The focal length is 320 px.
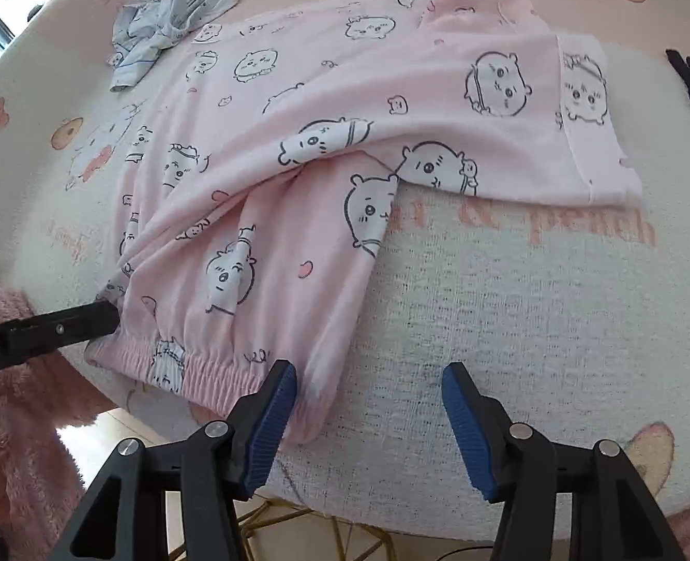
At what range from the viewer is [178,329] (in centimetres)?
15.8

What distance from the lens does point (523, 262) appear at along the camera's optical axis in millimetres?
130

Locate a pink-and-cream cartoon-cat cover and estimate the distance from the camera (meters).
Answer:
[524, 313], 0.125 meters

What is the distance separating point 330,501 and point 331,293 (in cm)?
9.8

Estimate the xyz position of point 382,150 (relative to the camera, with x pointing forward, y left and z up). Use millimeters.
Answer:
(149, -18, 65)

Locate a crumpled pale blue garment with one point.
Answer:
(172, 8)

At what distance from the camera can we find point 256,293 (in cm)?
15.1

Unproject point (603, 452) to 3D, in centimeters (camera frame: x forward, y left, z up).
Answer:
(5.7, -7.1, -4.8)

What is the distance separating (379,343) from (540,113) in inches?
6.25

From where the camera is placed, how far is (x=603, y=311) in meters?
0.114

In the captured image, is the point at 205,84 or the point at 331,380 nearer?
the point at 331,380

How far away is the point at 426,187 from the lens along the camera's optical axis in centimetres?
15.0

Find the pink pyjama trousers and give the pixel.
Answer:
[317, 158]

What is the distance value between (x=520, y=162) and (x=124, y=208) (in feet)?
0.941

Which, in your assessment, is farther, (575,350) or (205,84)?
(205,84)

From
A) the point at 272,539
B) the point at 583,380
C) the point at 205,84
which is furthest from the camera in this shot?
the point at 272,539

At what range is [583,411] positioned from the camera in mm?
104

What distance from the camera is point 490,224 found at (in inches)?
5.43

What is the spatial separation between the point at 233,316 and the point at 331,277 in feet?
0.181

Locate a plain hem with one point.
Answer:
(596, 122)

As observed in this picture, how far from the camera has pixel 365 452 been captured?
5.02 inches
